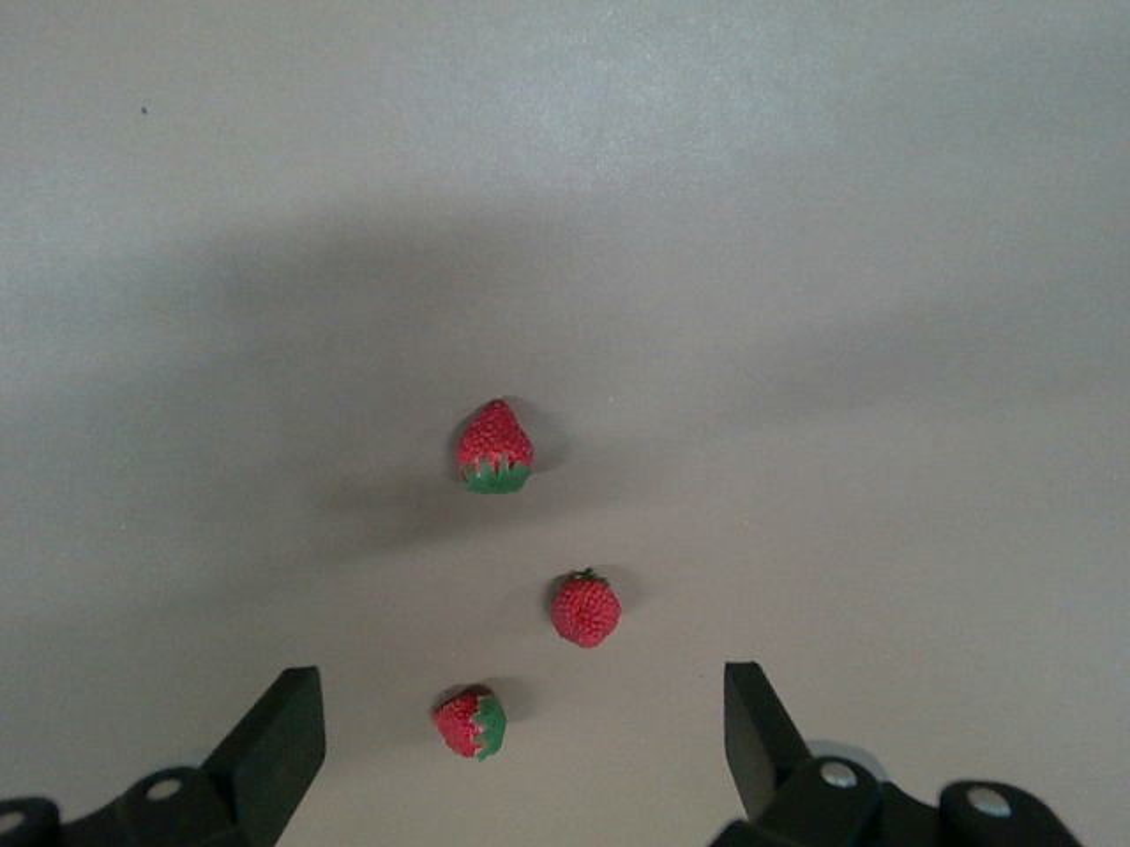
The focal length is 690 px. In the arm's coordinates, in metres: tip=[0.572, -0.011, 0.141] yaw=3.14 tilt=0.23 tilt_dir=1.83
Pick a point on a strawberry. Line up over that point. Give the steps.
Strawberry: at (497, 450)
Going straight down, the gripper lands at: (521, 460)
Gap right in the picture ≈ -0.010 m
Gap up in the picture ≈ 0.004 m
Picture right, in the arm's axes = (cos(yaw), sin(yaw)) = (cos(3.14), sin(3.14)) = (-1.000, 0.002)
Picture up, in the arm's axes = (-sin(yaw), cos(yaw)) = (-0.002, -1.000)
Move = gap right · picture right + gap up · picture up = -0.010 · (-1.000, 0.002) + 0.004 · (-0.002, -1.000) = (0.010, -0.004) m
Goal = tip + move = (0.572, -0.011) + (0.010, -0.004) = (0.582, -0.015) m
Length of the move = √(0.010² + (-0.004)²) = 0.011 m
Lined up to begin with (within 0.02 m)? 0.011 < 0.02, so yes
